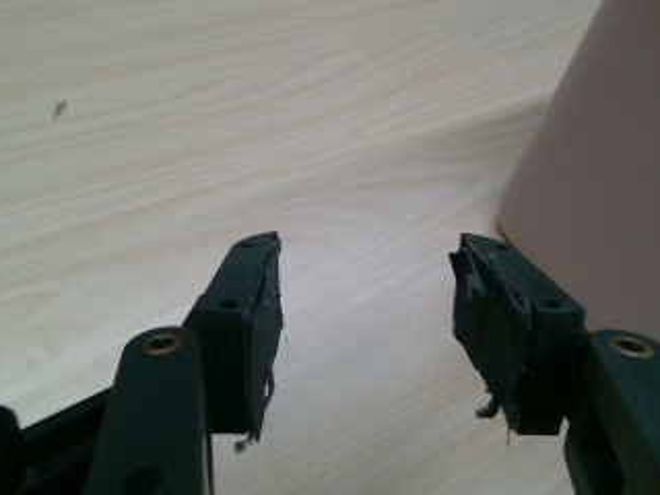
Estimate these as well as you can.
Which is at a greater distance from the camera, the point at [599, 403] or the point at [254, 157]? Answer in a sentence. Comparing the point at [599, 403] with the point at [254, 157], the object at greater depth is the point at [254, 157].
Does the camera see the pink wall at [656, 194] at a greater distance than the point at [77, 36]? No.
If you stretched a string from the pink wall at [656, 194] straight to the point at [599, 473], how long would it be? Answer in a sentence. The pink wall at [656, 194] and the point at [599, 473] are 11.3 centimetres apart.
